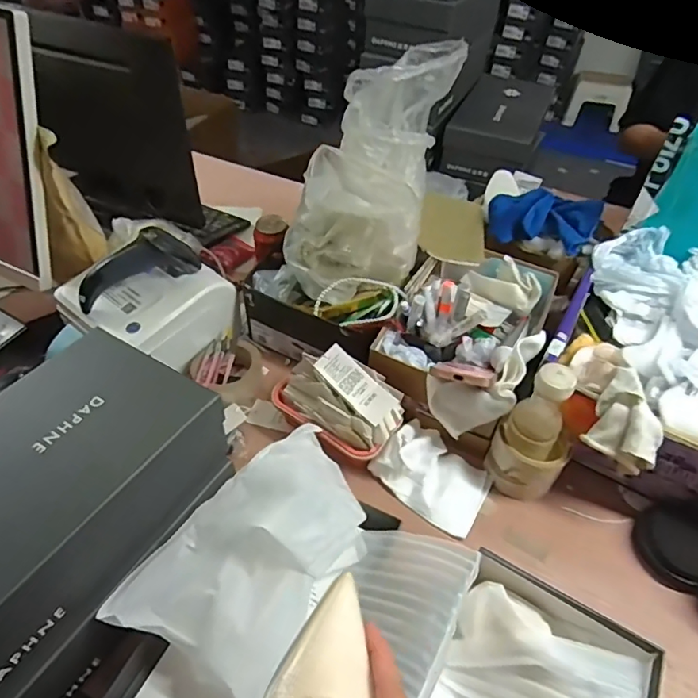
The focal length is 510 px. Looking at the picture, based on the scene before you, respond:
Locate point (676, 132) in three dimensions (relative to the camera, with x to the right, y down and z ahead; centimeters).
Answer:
(41.4, -27.4, 64.6)

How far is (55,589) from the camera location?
41.6 centimetres

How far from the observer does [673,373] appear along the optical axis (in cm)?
60.6

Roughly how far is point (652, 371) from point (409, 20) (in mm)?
691

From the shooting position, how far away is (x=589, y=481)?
64.9 centimetres

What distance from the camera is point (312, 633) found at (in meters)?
0.340

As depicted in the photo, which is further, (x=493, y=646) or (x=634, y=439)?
(x=634, y=439)

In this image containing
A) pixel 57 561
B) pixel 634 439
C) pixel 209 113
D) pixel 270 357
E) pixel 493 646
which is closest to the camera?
pixel 57 561

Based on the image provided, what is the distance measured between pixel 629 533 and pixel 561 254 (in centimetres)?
41.8

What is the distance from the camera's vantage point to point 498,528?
2.043 feet

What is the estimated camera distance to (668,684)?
0.514m

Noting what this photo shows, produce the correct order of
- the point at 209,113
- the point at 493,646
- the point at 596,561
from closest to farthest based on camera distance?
the point at 493,646, the point at 596,561, the point at 209,113

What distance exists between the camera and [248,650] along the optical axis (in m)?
0.463

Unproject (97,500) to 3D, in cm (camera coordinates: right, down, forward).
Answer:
(-21.0, 12.6, 42.7)

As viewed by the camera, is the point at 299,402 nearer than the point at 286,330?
Yes

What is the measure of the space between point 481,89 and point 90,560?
107.8cm

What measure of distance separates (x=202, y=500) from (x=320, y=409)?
176mm

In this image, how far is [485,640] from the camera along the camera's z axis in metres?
0.493

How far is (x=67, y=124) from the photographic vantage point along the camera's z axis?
0.783 m

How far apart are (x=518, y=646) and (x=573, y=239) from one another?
22.12 inches

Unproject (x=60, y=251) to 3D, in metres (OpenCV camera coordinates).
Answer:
(-0.420, -0.143, 0.744)

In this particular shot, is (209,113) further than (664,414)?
Yes

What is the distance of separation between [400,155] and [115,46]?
43.5 cm
